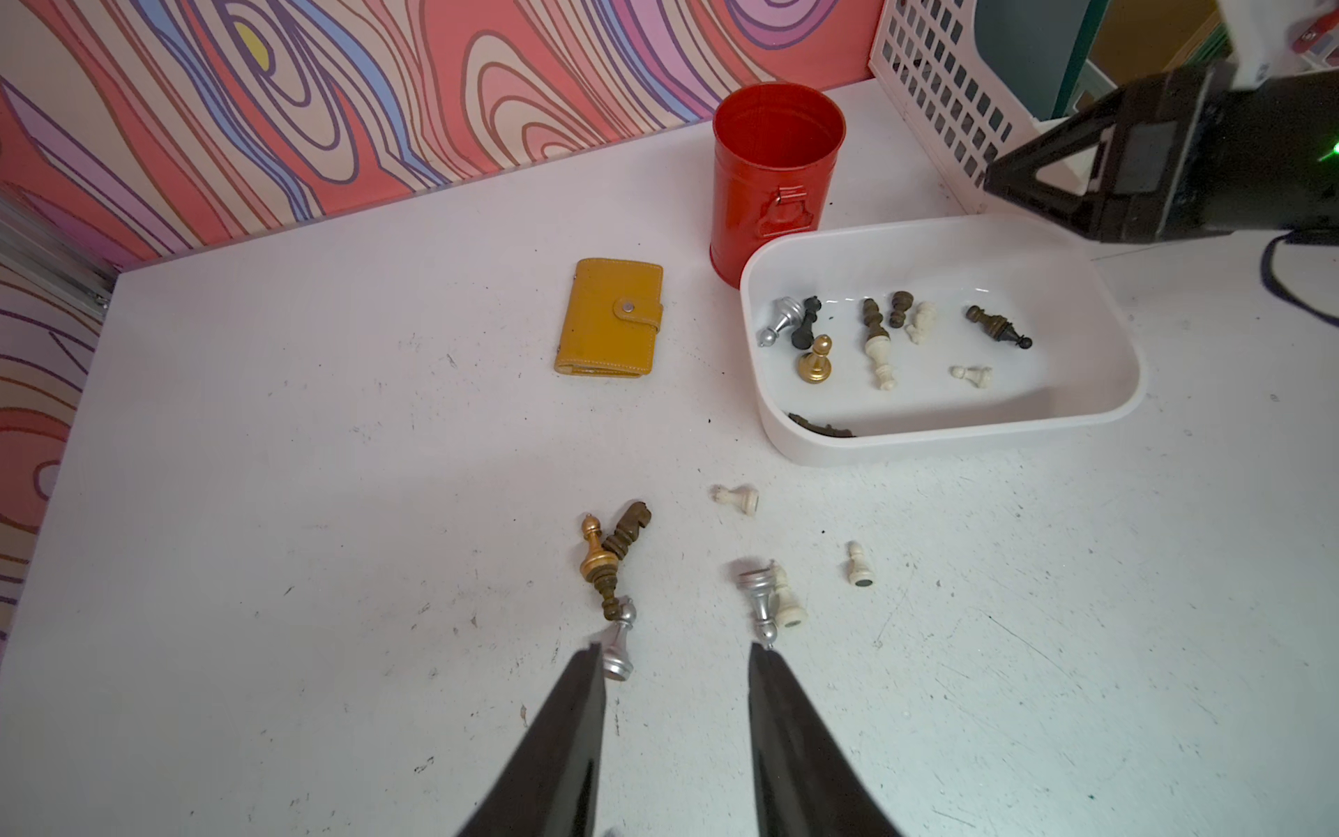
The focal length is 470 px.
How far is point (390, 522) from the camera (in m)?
0.336
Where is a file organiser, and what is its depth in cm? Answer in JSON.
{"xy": [942, 86], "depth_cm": 46.0}
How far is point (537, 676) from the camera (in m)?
0.288
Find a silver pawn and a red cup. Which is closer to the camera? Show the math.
Silver pawn: at (616, 656), depth ≈ 27.6 cm
Red cup: at (776, 174), depth ≈ 31.5 cm
Depths: 27.6 < 31.5
Answer: silver pawn
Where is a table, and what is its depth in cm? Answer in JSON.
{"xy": [289, 508], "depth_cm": 34.4}
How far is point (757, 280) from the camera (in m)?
0.357
